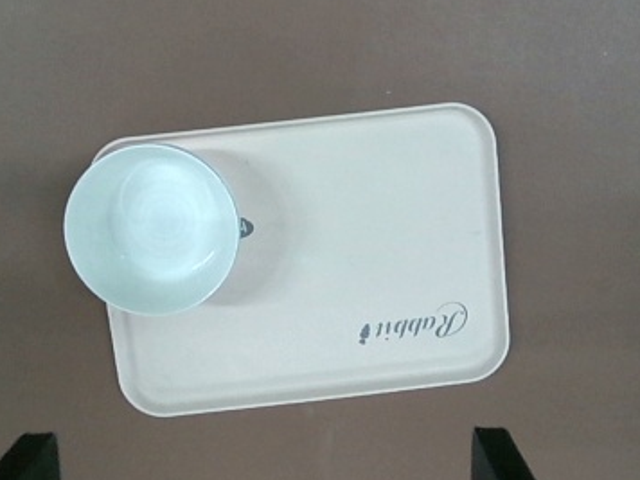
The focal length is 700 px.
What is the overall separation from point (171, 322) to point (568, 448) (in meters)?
0.337

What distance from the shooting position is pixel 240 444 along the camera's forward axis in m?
0.572

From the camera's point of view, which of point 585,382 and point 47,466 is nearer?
point 47,466

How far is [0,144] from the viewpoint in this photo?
513 mm

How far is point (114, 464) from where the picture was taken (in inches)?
22.54

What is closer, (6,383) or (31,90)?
(31,90)

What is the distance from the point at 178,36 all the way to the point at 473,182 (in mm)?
246

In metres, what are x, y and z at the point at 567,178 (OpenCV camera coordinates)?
(0.190, -0.047, 0.534)

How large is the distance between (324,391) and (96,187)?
236mm

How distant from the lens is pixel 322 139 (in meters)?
0.519

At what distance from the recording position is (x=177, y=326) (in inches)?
21.54

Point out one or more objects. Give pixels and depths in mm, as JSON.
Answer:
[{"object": "tray", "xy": [326, 263], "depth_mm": 540}]

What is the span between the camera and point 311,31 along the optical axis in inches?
19.78

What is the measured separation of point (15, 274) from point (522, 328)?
0.397 meters

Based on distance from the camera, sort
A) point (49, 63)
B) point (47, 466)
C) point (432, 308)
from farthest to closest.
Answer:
point (432, 308)
point (49, 63)
point (47, 466)

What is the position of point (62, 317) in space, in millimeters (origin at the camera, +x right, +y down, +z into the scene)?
(-200, 59, 544)

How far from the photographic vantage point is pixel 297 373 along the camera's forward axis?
558 mm

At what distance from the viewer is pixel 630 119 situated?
52.5 centimetres
